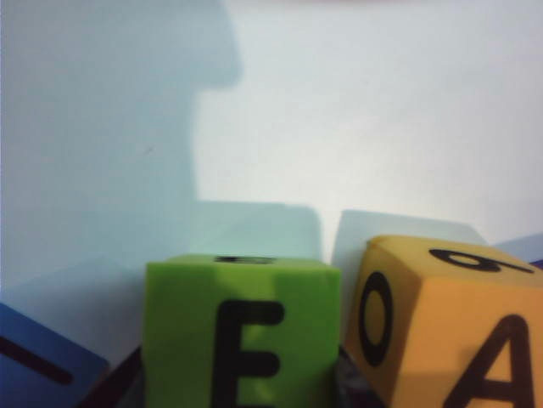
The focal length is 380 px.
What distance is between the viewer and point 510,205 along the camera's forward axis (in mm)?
150

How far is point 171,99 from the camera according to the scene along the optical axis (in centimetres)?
13.7

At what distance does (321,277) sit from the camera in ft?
0.31

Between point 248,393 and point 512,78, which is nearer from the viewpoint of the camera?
point 248,393

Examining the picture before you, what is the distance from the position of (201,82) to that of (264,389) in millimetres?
101

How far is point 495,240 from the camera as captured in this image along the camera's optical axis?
15.1 centimetres

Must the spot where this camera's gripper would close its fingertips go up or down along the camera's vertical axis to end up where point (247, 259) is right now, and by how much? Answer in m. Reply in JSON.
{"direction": "up", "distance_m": 0.021}

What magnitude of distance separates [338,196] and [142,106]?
0.257 feet

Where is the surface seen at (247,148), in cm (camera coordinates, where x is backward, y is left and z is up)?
(-14.1, 1.2, 2.1)

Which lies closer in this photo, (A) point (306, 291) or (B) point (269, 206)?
(A) point (306, 291)

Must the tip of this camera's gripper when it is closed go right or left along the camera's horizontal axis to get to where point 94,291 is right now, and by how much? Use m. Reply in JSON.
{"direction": "left", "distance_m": 0.060}

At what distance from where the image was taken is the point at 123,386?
80mm

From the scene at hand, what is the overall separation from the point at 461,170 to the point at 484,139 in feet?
0.04

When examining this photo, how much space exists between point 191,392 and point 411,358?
5.7cm

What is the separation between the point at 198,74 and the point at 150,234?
0.06 metres

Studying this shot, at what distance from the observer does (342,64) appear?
0.452ft

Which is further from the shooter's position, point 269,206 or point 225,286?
point 269,206

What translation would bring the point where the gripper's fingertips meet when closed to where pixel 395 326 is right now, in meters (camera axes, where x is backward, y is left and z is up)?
(-0.015, -0.042, 0.004)

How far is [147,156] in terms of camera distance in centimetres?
13.9

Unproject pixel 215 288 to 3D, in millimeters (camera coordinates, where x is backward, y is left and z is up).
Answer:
(-93, 15, -20)

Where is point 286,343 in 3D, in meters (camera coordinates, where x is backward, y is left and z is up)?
(-0.094, -0.002, -0.034)

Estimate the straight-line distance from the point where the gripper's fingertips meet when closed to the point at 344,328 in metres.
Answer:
0.07

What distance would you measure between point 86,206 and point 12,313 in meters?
0.05

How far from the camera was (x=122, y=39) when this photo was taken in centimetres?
13.3

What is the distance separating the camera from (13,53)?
132 mm
